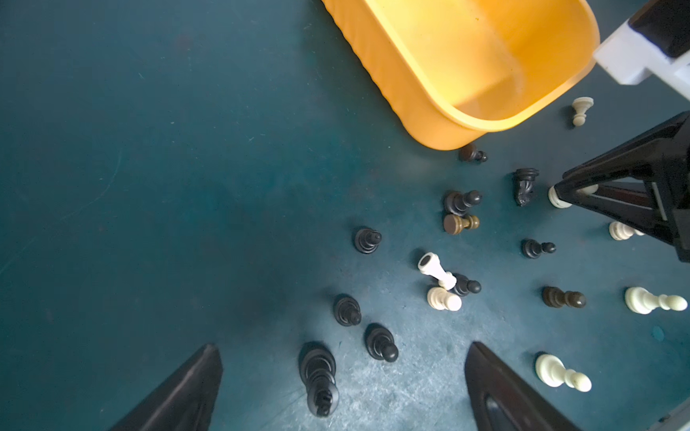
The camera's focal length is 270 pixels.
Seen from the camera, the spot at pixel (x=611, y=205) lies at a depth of 0.196 m.
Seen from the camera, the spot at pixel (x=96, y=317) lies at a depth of 0.172 m.
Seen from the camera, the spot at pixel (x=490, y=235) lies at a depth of 0.228 m.
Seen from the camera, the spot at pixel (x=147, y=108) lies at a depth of 0.203 m.
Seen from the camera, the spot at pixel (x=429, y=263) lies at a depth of 0.201 m.
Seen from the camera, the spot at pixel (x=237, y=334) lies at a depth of 0.183 m.
